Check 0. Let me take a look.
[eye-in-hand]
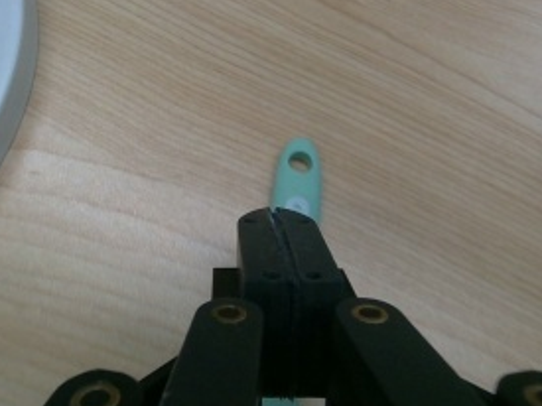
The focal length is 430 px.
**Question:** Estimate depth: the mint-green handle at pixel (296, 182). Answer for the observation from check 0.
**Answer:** 13.7 centimeters

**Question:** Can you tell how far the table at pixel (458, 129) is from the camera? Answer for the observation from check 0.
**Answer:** 15.4 centimeters

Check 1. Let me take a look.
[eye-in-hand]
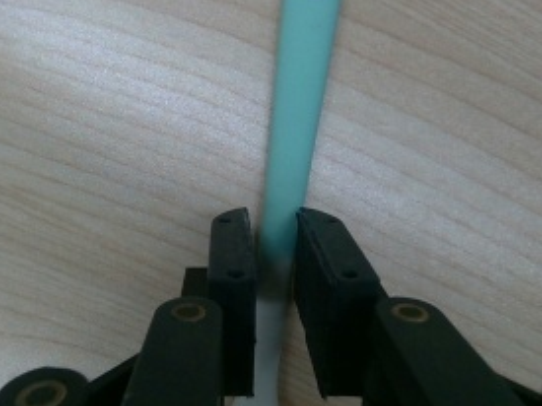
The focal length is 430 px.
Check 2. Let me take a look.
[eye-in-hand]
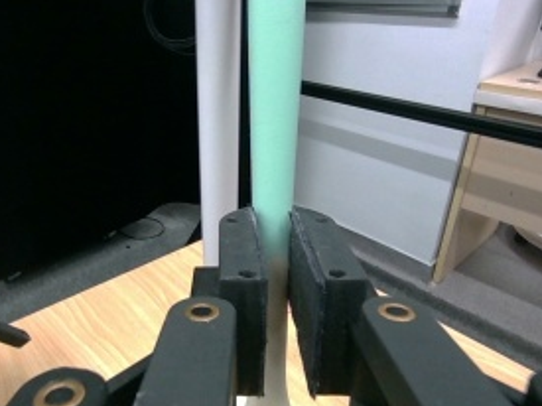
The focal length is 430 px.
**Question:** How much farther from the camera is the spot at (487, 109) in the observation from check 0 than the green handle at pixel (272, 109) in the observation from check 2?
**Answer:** 7.0 centimeters

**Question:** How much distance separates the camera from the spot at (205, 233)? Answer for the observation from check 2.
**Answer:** 22.5 centimeters

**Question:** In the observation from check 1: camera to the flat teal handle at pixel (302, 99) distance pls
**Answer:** 10.8 centimeters

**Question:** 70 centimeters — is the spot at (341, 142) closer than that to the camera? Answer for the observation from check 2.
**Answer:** no

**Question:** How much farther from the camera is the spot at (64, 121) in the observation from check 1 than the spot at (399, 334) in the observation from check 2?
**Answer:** 4.4 centimeters

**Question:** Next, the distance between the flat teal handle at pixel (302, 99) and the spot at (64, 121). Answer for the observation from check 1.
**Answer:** 6.2 centimeters

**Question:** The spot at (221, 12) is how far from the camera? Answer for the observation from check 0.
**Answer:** 15.7 centimeters

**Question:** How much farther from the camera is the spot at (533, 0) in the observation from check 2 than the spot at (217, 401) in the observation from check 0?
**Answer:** 134.1 centimeters

